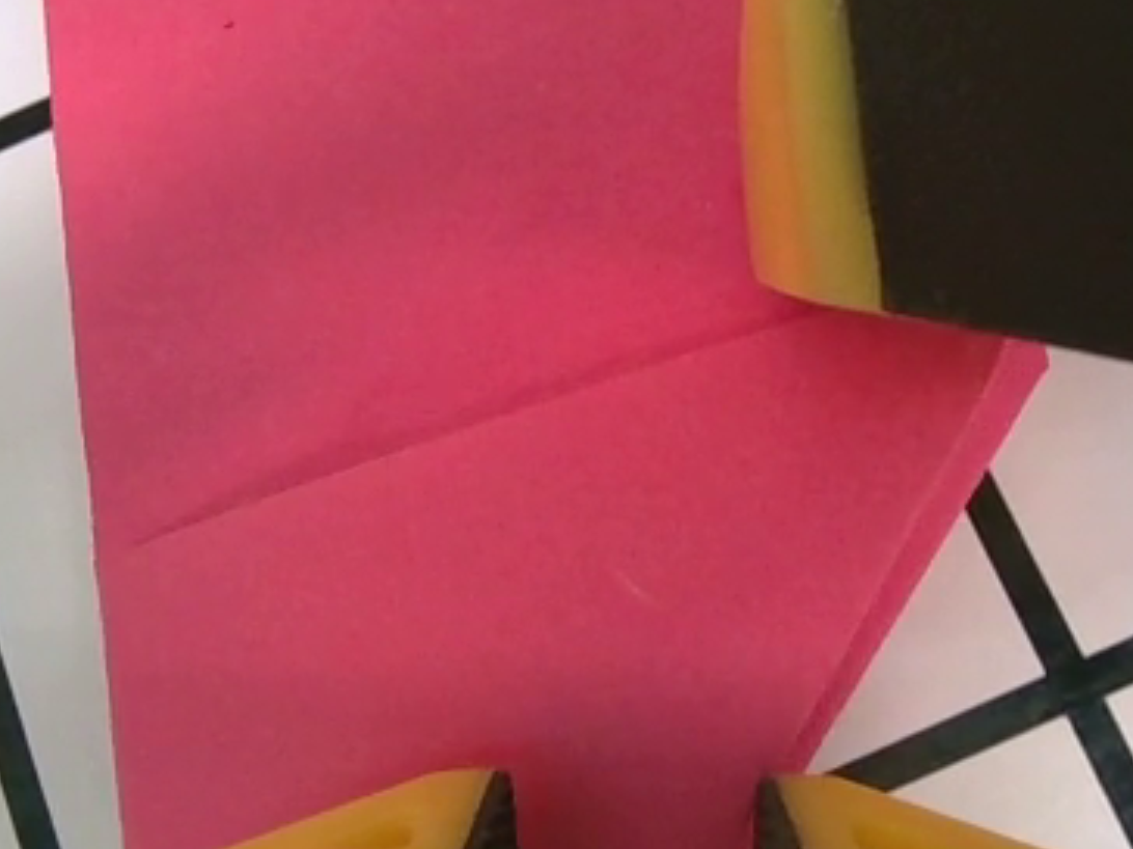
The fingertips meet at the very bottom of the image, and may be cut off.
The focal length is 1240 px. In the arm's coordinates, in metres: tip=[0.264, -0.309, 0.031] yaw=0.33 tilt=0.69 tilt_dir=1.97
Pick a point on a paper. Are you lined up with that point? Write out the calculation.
Paper: pixel (474, 464)
Spot straight below the gripper: (645, 801)
Offset right in the picture ≈ -0.016 m
Offset up in the picture ≈ 0.031 m
Picture right, in the arm's axes = (cos(yaw), sin(yaw)) = (cos(0.33), sin(0.33)) = (0.946, 0.324)
Picture up, in the arm's axes = (-sin(yaw), cos(yaw)) = (-0.324, 0.946)
Move = offset right · picture right + offset up · picture up = -0.016 · (0.946, 0.324) + 0.031 · (-0.324, 0.946) = (-0.025, 0.024) m
New position = tip + move = (0.264, -0.309) + (-0.025, 0.024) = (0.239, -0.285) m
Length of the move = √((-0.025)² + 0.024²) = 0.035 m
Lined up (within 0.02 m)? 0.035 ≥ 0.02, so no
